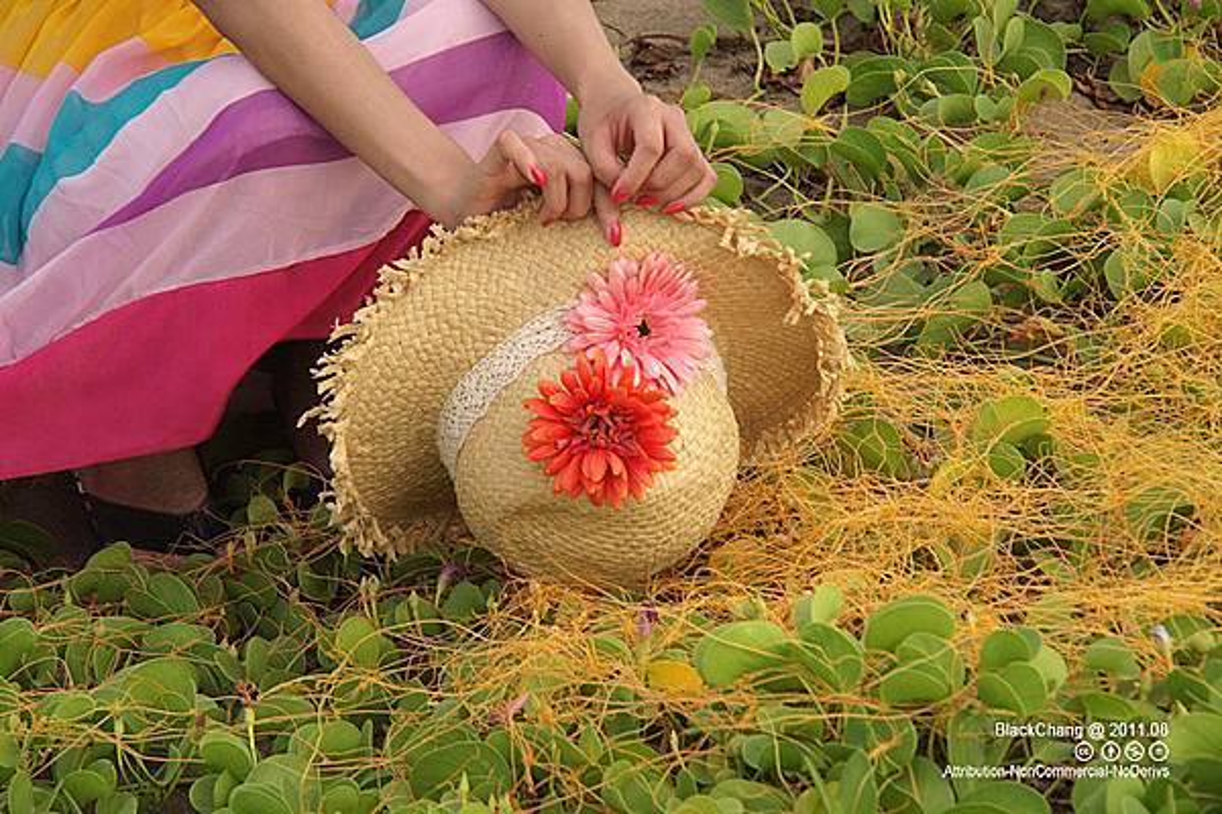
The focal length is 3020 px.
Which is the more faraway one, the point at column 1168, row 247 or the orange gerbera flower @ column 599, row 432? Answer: The point at column 1168, row 247 sits farther back.
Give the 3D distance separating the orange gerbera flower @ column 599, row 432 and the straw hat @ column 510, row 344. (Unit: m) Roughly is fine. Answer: Around 0.1 metres.
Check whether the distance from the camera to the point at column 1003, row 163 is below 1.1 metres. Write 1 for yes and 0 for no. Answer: 0
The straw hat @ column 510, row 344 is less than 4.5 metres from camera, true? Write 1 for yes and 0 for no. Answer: 1
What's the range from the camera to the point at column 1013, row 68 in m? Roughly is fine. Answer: Depth: 2.8 metres.
